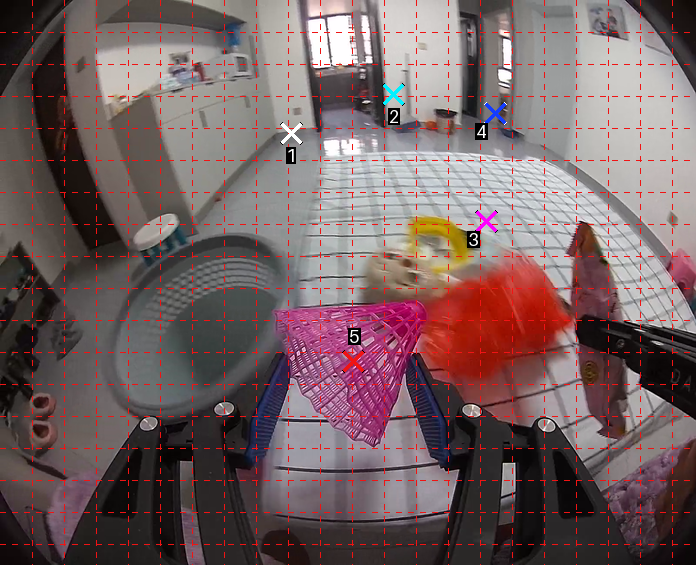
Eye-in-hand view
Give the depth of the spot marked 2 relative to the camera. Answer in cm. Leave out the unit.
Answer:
235
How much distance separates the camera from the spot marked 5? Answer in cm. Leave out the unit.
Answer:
10
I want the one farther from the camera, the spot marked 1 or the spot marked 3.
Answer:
spot marked 1
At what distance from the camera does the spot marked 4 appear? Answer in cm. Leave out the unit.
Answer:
327
